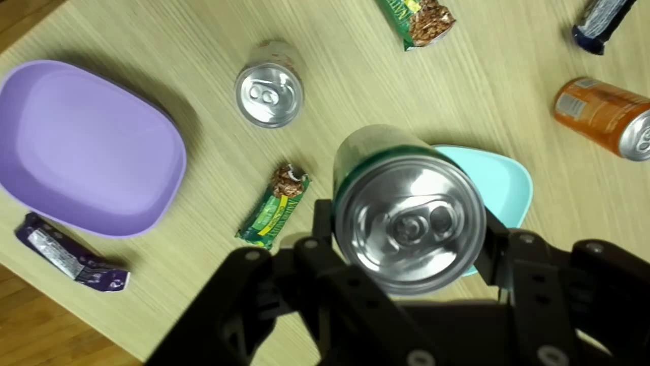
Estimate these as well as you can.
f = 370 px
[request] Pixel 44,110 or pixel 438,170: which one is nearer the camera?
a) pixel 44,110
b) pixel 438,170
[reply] b
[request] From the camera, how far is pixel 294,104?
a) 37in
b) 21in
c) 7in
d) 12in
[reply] d
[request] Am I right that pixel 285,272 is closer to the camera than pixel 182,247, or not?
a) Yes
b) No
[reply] a
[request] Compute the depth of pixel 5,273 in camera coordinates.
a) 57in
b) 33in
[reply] a
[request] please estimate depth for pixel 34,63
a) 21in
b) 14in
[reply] b
